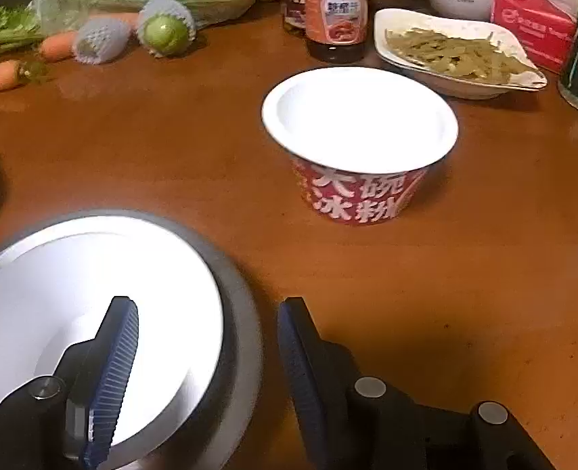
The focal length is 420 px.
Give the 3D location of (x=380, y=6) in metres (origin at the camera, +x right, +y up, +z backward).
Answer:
(0.133, 0.296, -0.487)

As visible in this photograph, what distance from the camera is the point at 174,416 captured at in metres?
0.111

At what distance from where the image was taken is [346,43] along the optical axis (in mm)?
362

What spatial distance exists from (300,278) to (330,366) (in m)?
0.122

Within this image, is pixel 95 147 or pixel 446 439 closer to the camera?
pixel 446 439

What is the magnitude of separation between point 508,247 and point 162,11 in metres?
0.372

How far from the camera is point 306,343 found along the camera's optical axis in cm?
10.0

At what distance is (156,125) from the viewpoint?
311 mm

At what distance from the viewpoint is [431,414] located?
0.271 ft

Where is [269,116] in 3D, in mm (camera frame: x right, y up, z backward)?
(-10, 63, -218)

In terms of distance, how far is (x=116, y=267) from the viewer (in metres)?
0.165

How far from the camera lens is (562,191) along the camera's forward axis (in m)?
0.258

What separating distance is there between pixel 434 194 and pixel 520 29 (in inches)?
11.30

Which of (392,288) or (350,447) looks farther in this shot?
(392,288)

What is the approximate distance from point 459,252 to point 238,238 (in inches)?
4.99

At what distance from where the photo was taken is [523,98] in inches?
13.53

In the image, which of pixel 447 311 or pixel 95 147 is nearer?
pixel 447 311

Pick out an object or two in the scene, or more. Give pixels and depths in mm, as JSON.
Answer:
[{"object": "red paper bowl", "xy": [359, 143], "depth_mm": 266}, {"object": "white bowl", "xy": [84, 319], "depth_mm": 171}, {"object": "grey bowl", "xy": [227, 414], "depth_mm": 122}]
